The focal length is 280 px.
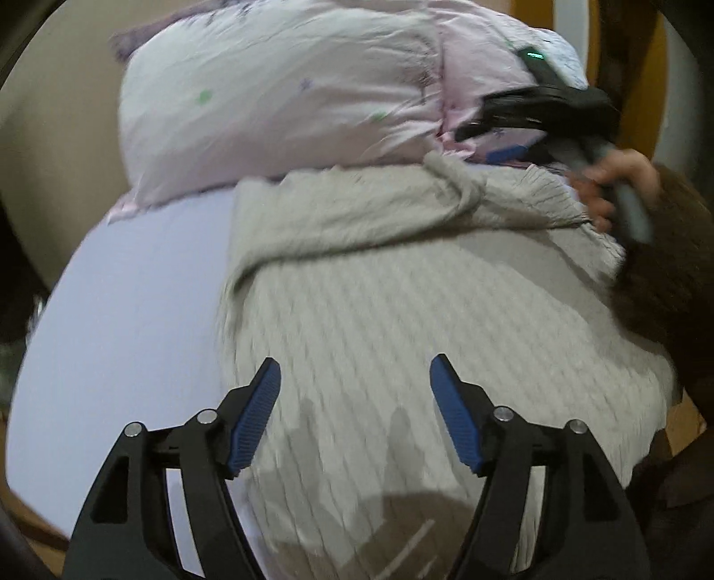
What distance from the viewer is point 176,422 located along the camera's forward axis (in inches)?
5.07

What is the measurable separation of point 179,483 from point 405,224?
0.277 m

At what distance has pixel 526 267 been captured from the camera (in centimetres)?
22.2

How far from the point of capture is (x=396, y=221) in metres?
0.265

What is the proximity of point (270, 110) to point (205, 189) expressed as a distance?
145 millimetres

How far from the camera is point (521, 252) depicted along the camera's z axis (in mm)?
238

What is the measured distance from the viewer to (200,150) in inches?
11.13

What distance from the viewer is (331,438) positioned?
12.7cm

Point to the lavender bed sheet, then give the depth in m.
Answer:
[125,312], 0.187 m

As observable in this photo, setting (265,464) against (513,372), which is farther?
(513,372)

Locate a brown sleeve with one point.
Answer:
(669,277)

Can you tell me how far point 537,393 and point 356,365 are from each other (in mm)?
117

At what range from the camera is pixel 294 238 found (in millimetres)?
241

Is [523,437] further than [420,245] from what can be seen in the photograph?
No

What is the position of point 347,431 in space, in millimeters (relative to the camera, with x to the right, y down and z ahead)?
(-4, 70, 130)

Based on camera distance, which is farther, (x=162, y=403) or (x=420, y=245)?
(x=420, y=245)

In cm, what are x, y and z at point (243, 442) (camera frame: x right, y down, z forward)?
(-3.4, 4.5, 7.1)

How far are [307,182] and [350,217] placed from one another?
0.087 metres

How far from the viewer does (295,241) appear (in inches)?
9.32
